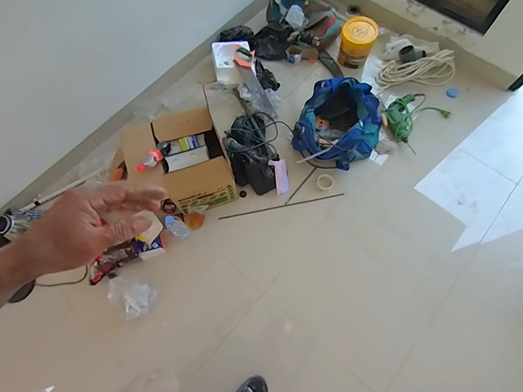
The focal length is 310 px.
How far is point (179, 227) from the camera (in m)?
1.314
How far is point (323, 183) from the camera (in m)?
1.479
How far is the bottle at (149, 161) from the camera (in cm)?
126.3
